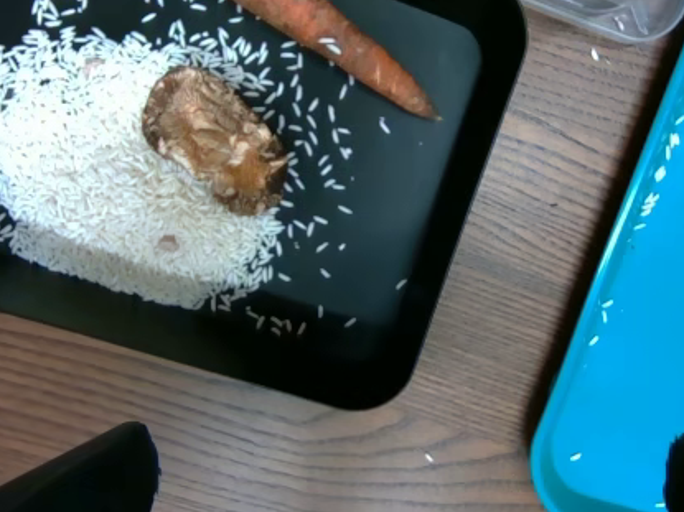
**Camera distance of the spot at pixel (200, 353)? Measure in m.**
That's 0.26 metres.

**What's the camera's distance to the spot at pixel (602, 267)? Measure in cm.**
Approximately 25 centimetres.

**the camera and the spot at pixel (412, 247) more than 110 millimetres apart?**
Yes

